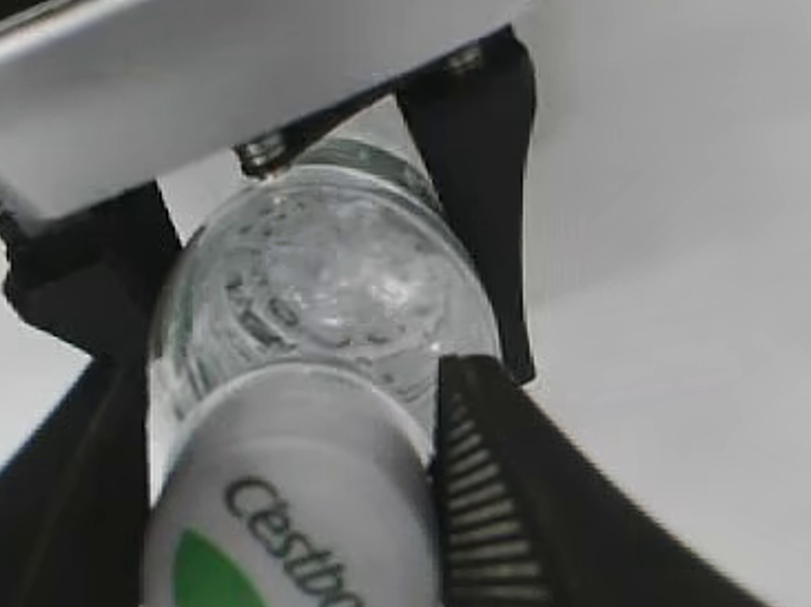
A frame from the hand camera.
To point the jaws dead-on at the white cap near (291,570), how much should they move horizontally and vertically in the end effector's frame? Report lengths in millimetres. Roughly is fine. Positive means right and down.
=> [-1, +4]
